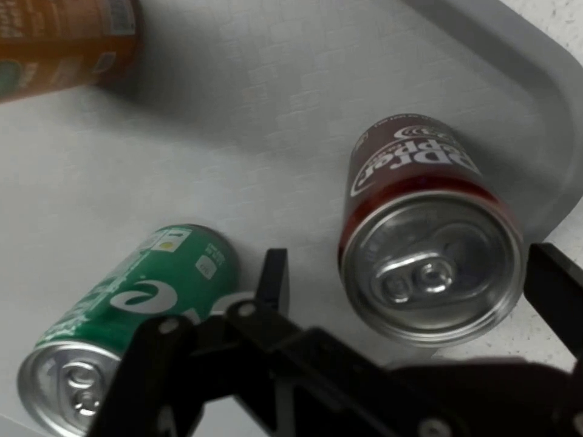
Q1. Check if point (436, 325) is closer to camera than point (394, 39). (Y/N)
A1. Y

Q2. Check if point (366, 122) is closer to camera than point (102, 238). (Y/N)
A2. Y

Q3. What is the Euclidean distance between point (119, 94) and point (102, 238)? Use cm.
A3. Roughly 8.7 centimetres

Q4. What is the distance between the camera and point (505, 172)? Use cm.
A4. Roughly 21.7 centimetres

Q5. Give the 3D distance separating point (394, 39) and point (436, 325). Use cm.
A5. Roughly 13.3 centimetres

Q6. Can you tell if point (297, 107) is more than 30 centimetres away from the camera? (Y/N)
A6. N

